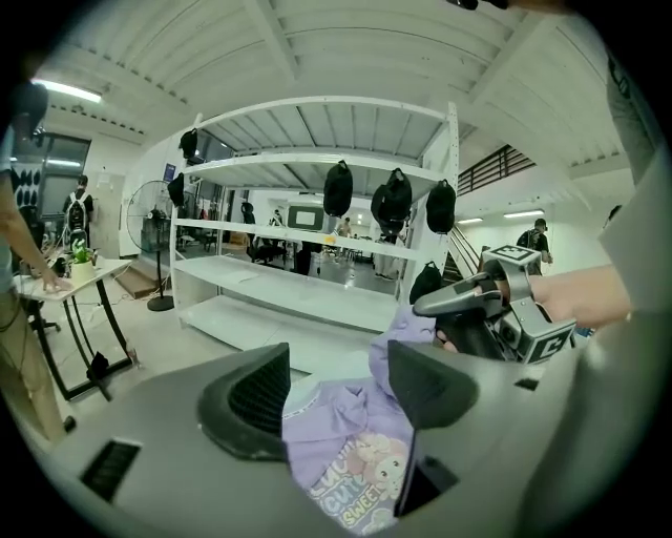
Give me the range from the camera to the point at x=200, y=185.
363.2 cm
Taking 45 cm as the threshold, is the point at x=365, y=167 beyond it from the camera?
Yes
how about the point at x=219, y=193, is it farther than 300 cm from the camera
Yes
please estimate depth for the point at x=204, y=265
111.8 cm
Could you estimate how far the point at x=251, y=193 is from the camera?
549.6 cm
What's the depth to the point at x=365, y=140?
104.8 cm
